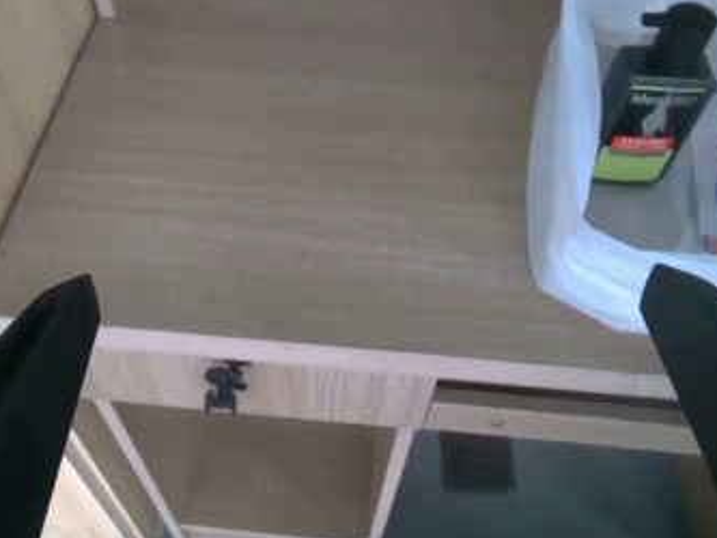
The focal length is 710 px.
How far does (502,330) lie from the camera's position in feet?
1.502

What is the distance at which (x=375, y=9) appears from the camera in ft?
2.161

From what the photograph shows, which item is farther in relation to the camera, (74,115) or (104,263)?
(74,115)

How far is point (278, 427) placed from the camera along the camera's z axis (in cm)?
99.6

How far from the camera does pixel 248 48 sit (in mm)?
612

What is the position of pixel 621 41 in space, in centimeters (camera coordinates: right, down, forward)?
(21.1, -18.3, 60.9)

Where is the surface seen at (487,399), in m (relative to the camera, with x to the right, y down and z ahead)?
(0.094, 0.097, 0.527)

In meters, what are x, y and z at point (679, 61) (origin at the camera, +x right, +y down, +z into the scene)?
(0.197, -0.127, 0.466)

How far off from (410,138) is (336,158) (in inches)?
2.41

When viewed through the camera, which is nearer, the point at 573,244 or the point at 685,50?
the point at 573,244

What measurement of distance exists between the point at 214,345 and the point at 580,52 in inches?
11.39

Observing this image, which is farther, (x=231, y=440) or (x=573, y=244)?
(x=231, y=440)

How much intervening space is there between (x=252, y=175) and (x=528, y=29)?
298 millimetres

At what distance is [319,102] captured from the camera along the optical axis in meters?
0.577

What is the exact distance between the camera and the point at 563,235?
0.421 meters

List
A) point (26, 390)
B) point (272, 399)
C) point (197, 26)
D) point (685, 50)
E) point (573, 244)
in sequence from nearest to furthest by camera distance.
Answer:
point (26, 390), point (573, 244), point (685, 50), point (272, 399), point (197, 26)

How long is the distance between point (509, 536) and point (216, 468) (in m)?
0.452

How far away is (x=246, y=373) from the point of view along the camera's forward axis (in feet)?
1.616

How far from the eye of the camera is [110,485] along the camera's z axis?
77.7cm

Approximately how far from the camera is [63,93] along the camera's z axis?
0.562 meters

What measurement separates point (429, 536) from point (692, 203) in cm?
69.6

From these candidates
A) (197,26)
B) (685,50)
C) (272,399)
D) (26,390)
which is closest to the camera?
(26,390)

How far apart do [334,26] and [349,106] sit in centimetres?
10.4
